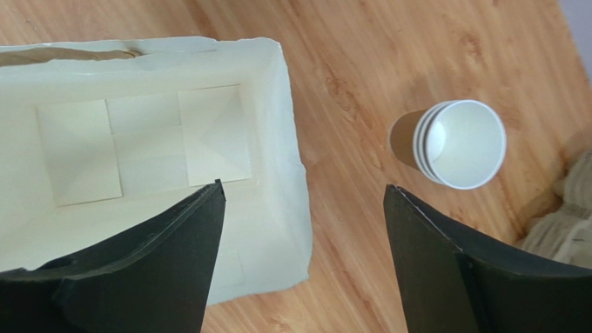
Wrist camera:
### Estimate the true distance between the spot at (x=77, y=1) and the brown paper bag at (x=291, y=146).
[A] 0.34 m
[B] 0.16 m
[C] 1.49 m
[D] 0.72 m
A

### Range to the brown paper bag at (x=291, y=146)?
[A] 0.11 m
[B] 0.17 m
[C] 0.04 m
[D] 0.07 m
B

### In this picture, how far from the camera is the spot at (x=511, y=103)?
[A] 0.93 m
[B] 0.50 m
B

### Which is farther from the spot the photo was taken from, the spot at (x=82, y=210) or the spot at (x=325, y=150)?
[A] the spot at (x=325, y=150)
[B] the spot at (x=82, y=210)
A

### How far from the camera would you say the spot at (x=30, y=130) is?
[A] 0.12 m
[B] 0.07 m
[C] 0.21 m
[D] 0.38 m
D

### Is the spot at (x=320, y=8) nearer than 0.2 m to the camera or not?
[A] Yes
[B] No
B

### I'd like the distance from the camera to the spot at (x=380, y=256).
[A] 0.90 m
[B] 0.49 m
B

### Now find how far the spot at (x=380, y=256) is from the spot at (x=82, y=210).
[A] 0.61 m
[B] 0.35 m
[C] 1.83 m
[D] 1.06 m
B

